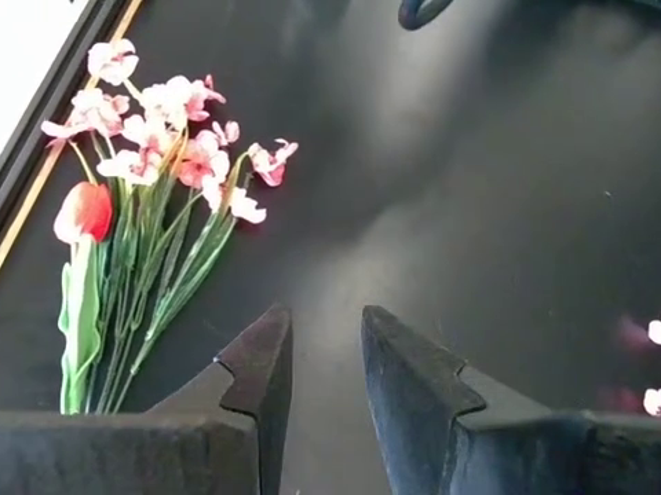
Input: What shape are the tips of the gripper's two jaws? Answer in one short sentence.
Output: The jaw tips are pointed and wedge-shaped.
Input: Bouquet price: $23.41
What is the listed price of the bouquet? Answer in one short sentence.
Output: The bouquet's listed price is $23.41.
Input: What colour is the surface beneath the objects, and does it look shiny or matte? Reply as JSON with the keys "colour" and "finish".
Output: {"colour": "black", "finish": "shiny"}
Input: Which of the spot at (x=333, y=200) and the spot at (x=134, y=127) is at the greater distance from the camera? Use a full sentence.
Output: Comparing the spot at (x=333, y=200) with the spot at (x=134, y=127), the object at greater depth is the spot at (x=333, y=200).
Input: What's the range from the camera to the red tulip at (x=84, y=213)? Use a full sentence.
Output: Seen from the camera, the red tulip at (x=84, y=213) lies at a depth of 272 mm.
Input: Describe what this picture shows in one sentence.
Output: Two dark gripper jaws reach over a dark, glossy surface, with pink blossoms and a red tulip on green stems lying at the left.
